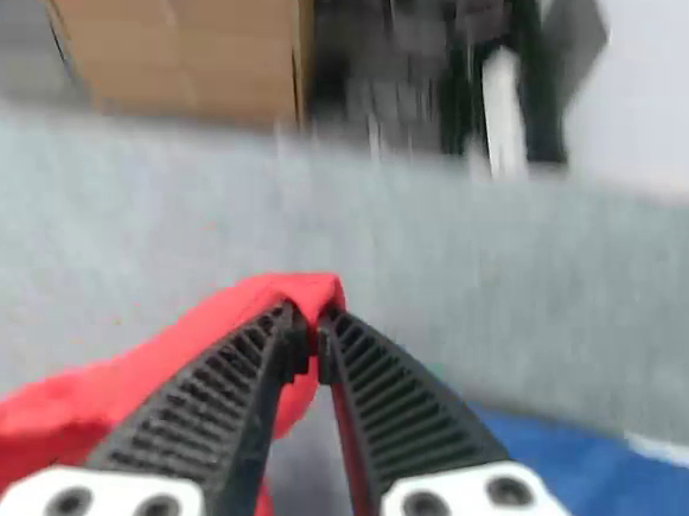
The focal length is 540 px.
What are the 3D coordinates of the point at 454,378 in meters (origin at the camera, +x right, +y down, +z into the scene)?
(0.070, 0.077, 0.346)

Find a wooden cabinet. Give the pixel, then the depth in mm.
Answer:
(172, 36), 1109 mm

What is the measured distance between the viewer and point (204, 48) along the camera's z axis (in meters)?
1.13

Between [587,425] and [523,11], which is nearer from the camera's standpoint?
[587,425]

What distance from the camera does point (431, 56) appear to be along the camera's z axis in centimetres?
140.0

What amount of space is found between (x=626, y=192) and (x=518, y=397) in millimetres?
185

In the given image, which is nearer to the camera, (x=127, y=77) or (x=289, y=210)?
(x=289, y=210)

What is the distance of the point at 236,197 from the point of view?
1.311 ft

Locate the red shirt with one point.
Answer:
[101,405]

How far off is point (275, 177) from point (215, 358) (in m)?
0.31

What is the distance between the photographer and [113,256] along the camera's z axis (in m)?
0.38

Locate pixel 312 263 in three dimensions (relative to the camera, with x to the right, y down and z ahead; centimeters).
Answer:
(-2.3, 0.4, 37.8)

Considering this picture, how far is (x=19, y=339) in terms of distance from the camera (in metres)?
0.35

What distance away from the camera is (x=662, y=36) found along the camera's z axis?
77.7 centimetres

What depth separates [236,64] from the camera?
1169mm

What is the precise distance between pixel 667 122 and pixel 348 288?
0.64 metres

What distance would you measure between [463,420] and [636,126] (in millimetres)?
896

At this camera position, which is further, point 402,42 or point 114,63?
point 402,42

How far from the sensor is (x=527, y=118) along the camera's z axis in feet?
3.57
